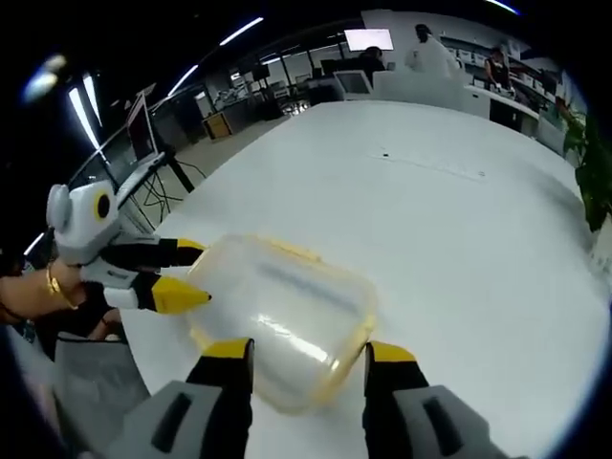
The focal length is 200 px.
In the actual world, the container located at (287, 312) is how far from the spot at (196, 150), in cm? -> around 531.9 centimeters
